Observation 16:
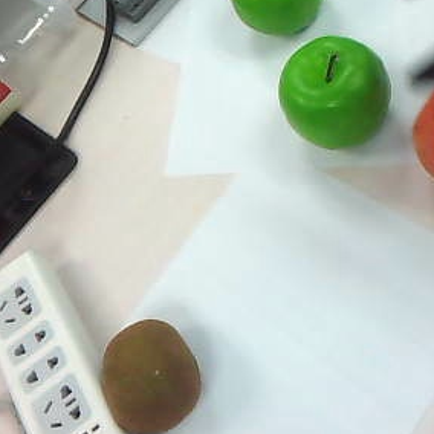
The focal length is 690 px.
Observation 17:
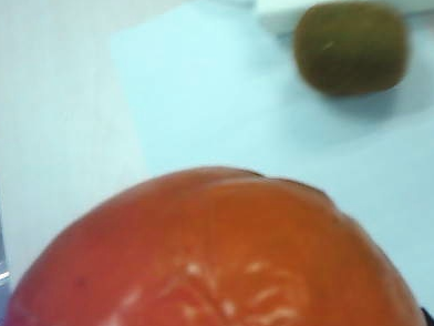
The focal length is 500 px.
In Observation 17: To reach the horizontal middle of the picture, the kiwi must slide left.
